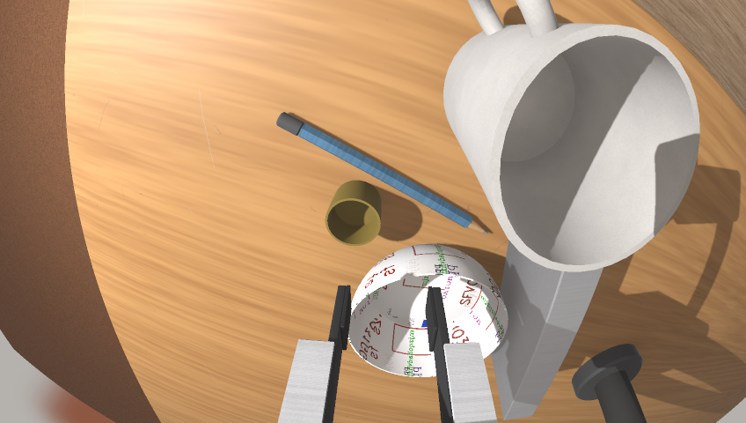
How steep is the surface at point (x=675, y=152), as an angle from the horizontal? 90°
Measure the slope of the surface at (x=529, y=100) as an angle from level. 0°
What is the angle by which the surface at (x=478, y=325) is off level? 73°
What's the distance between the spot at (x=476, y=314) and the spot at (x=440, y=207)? 100 mm
